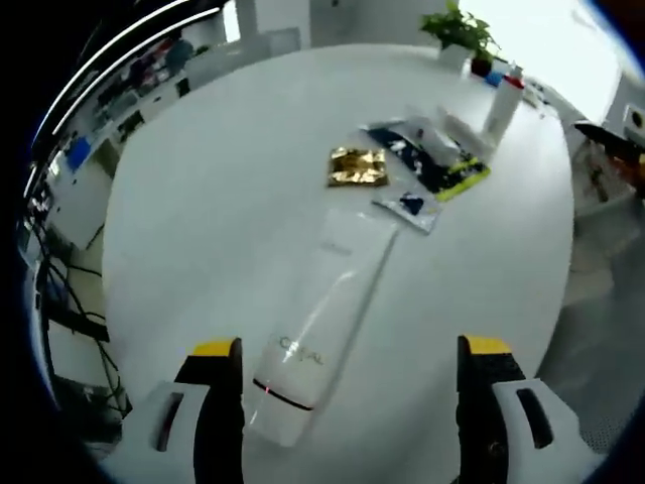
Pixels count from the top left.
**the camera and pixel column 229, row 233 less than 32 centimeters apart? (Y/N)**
Y

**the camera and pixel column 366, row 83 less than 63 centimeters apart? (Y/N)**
Y

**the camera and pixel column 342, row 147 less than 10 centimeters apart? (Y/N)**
N

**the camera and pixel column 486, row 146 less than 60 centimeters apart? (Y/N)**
Y

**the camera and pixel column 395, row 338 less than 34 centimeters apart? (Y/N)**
Y

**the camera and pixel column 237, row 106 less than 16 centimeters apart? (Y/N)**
N

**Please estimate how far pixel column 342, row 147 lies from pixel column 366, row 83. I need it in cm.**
27.7

